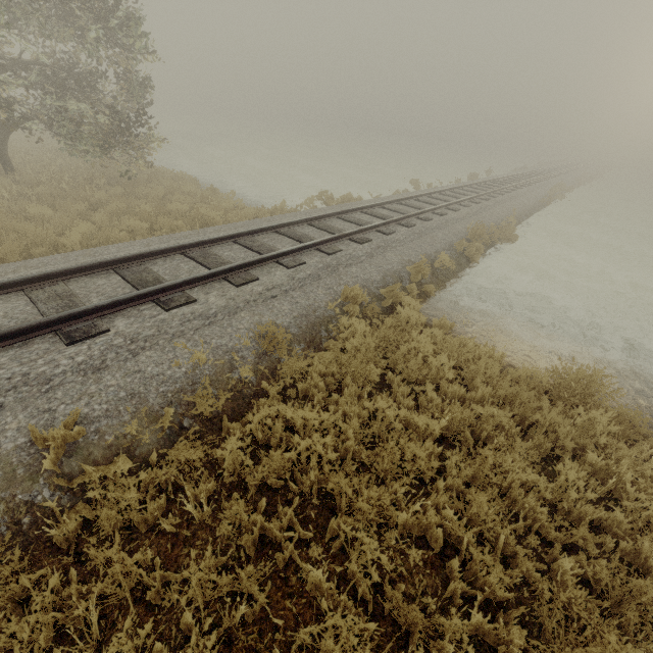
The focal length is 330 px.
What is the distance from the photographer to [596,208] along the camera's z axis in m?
26.0

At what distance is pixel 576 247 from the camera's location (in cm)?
1582

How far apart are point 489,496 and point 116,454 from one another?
423 centimetres

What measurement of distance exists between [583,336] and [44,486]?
33.6 feet

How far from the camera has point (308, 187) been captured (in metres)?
19.3

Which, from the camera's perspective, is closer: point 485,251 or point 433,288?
point 433,288

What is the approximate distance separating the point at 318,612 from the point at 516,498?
2.55 m

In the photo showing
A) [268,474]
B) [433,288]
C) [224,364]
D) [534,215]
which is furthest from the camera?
[534,215]

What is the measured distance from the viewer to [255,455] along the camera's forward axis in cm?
419

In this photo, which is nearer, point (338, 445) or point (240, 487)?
point (240, 487)

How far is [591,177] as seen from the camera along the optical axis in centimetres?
3488

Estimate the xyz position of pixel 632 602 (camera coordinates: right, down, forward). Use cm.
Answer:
(286, 259, 306)

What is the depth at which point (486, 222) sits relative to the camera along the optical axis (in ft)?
45.5

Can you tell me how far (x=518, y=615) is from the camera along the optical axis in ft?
10.2

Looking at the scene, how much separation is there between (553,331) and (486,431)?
4782 millimetres

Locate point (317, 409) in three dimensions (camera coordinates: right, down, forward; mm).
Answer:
(-120, 1146, 4500)

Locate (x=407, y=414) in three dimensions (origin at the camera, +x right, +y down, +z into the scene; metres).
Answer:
(1.18, 1.29, 4.75)

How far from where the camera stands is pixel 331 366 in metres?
5.16

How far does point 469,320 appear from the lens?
776 cm

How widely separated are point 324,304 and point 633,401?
5946mm

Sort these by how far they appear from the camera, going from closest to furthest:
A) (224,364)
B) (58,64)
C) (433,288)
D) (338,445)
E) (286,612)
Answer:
(286,612)
(338,445)
(224,364)
(433,288)
(58,64)

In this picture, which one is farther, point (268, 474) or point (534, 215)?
point (534, 215)
